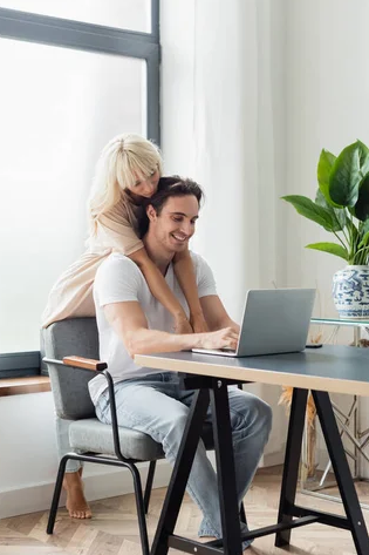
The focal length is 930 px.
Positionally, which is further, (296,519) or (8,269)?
(8,269)

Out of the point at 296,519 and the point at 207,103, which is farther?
the point at 207,103

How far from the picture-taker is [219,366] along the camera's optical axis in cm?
235

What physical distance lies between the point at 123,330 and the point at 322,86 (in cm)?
190

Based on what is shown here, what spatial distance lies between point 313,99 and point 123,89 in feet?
2.85

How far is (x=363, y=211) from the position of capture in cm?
360

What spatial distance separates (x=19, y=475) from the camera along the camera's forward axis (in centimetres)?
352

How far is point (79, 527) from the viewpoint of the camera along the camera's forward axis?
10.9 ft

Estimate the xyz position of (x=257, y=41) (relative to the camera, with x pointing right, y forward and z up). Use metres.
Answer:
(0.32, 4.14, 1.04)

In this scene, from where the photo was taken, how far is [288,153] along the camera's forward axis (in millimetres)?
4386

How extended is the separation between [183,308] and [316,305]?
1.19 metres

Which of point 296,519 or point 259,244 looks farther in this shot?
point 259,244

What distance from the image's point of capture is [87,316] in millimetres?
3317

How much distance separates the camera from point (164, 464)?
3.96 m

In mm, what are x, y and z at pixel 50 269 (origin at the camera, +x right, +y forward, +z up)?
(-572, 3958, 35)

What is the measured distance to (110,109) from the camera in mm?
4161

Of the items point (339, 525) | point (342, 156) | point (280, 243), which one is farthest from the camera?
point (280, 243)

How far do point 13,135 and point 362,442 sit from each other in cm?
196

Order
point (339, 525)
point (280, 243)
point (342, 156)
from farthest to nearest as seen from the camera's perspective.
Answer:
point (280, 243), point (342, 156), point (339, 525)

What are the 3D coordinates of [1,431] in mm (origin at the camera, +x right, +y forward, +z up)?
(-693, 3487, -582)

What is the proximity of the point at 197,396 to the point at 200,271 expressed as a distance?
746mm

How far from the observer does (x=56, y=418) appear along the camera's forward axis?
3441 mm

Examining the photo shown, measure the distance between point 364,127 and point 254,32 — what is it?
0.64 m
